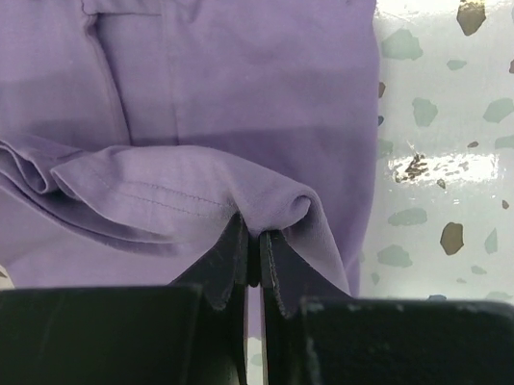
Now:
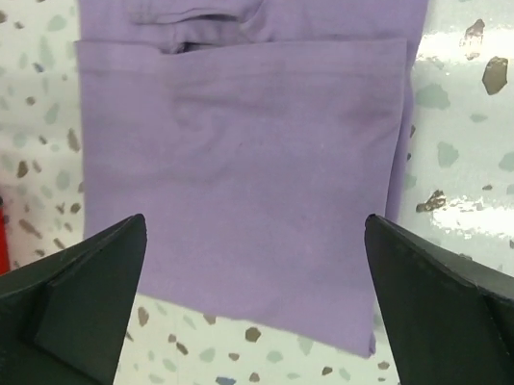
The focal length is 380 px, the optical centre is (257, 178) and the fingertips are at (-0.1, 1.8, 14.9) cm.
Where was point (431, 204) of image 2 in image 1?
[412, 171]
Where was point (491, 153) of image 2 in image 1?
[474, 104]
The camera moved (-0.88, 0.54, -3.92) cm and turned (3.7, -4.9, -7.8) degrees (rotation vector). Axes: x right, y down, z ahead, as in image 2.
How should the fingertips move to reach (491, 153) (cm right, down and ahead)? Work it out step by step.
In image 1: (474, 104)
Lens distortion: small
Corrected for the turn = (474, 104) rotated by (-3.7, 4.9, 7.8) degrees = (524, 159)
Shift in x = 524 − 491 = 33 px
Pixels from centre = 524 − 257 = 267 px
Depth = (focal length × move right − pixels from centre × move ahead) ÷ shift = (380 × (-0.88) − 267 × (-3.92)) ÷ 33 = (-334.4 − (-1046.64)) ÷ 33 = 712.24 ÷ 33 = 21.6 cm
Right of the camera = (x − centre x) × depth ÷ focal length = (491 − 257) × 21.6 ÷ 380 = 13.3 cm
Down from the camera = (y − centre y) × depth ÷ focal length = (153 − 178) × 21.6 ÷ 380 = -1.4 cm
Offset = (right, down, depth) − fingertips = (13.3, -1.4, 21.6) − (-0.1, 1.8, 14.9) = (13.4, -3.2, 6.7) cm
Between the fingers? no
